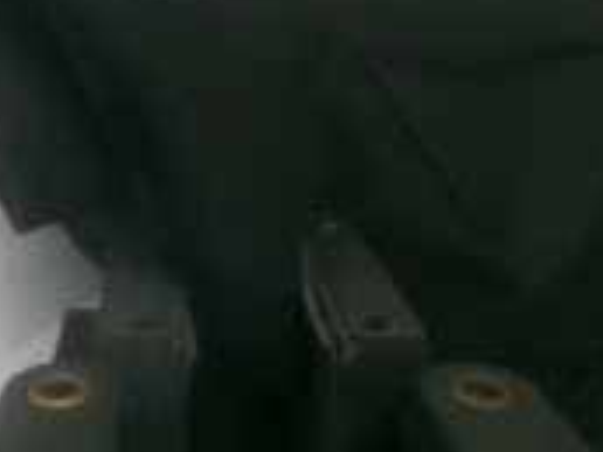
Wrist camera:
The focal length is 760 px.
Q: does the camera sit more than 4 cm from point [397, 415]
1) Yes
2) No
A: 1
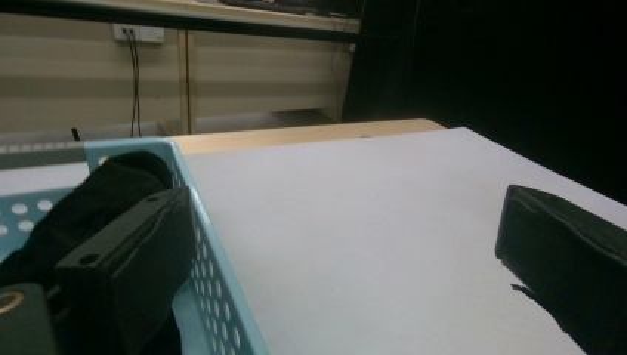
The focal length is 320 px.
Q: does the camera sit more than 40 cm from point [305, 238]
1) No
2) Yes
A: 1
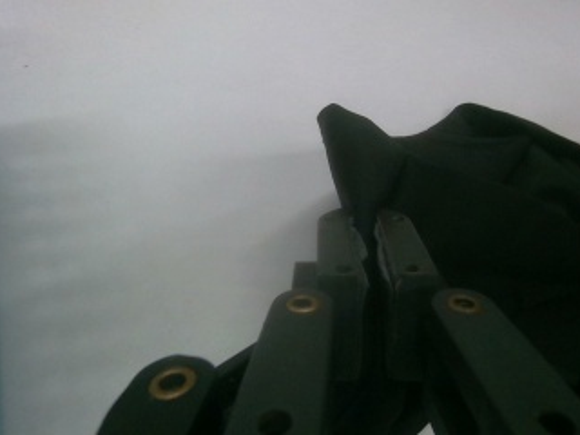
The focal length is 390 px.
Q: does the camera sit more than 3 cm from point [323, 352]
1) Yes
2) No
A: 1
